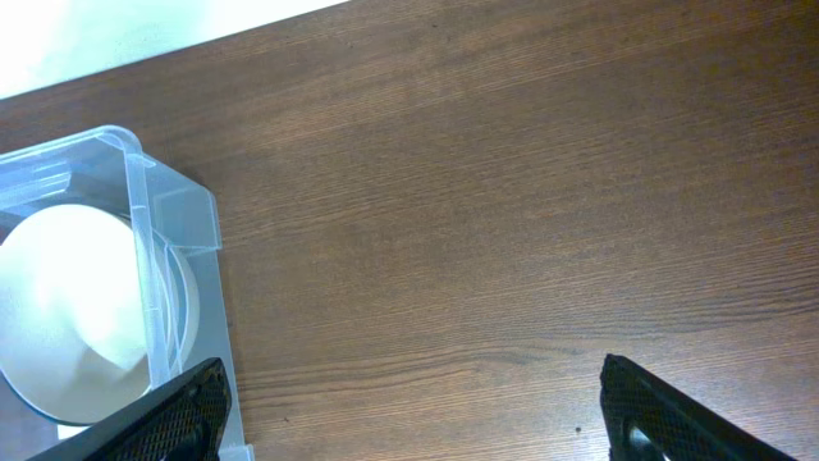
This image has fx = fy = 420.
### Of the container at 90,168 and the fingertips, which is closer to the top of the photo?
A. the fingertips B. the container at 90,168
B

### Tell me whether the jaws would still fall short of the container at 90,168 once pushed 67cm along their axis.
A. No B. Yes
A

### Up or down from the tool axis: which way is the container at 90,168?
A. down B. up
A

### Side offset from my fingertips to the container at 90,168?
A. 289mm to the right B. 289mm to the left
B

